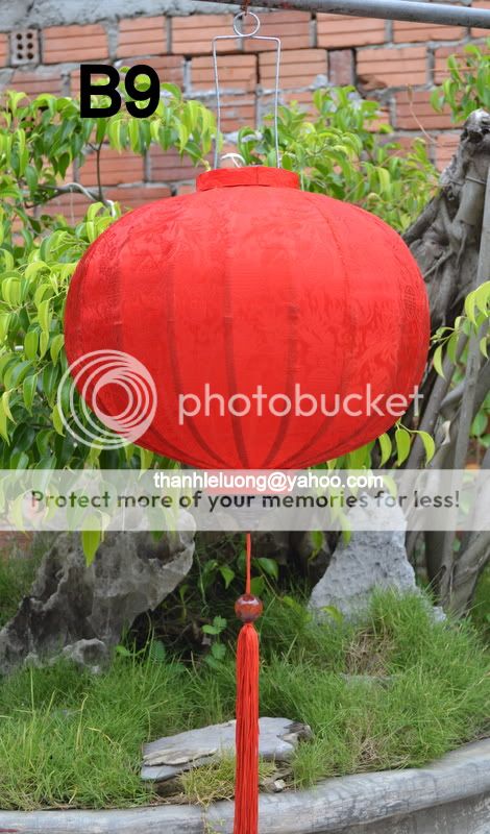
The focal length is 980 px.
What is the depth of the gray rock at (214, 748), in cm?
219.7
